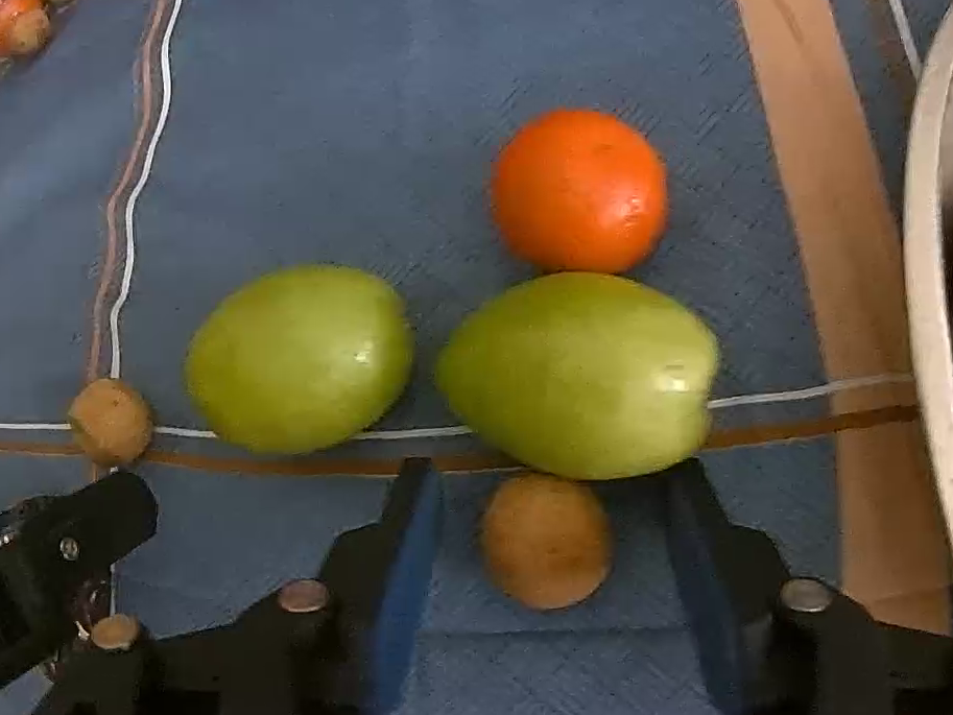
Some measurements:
Relative to the camera, the small round tan fruit near (546,539) sits at a depth of 0.11 meters.
